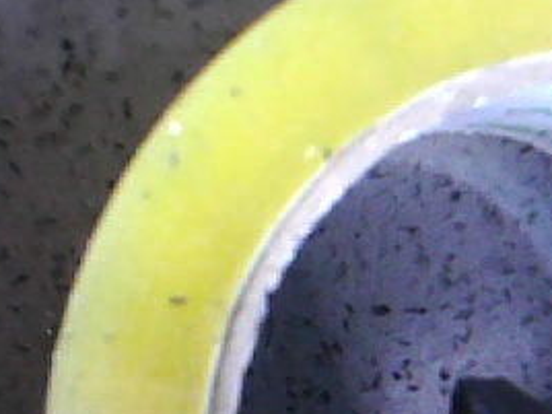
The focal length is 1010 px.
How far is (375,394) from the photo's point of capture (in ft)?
0.472

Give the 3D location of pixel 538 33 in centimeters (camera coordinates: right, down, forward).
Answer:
(2.6, -1.7, 10.1)

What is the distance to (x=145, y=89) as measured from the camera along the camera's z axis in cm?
14.3

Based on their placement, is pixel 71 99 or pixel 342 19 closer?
pixel 342 19

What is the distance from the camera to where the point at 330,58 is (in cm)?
9.8

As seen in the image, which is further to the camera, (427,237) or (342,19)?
(427,237)

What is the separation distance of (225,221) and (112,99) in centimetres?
5.2

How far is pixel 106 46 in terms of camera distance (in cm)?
14.3

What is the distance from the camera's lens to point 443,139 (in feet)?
0.479

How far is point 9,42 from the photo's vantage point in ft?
0.464

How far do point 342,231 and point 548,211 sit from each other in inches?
1.17

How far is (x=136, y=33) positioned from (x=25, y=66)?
1.6 centimetres

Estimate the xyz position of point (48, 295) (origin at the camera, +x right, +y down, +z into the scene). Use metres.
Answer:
(-0.032, 0.012, 0.139)

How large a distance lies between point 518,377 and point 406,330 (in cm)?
1.7

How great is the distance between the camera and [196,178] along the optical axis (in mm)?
96

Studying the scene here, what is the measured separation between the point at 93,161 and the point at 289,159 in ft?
0.171

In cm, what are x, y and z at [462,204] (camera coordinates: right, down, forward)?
(2.7, 0.0, 14.6)

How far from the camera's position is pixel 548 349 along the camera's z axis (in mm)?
147

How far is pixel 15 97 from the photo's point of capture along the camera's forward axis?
0.141 metres
